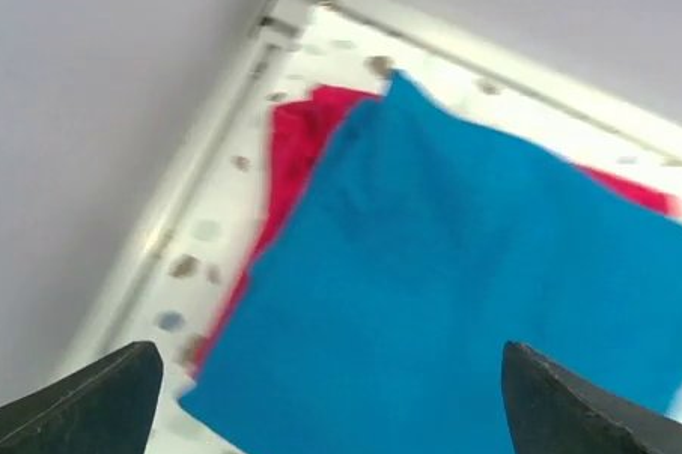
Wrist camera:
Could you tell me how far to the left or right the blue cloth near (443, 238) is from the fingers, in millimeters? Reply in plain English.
About 60 millimetres right.
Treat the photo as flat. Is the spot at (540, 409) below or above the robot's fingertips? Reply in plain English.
The spot at (540, 409) appears below the robot's fingertips in the photo.
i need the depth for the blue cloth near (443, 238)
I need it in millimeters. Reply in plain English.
363 millimetres from the camera.
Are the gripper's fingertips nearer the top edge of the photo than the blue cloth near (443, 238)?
No.
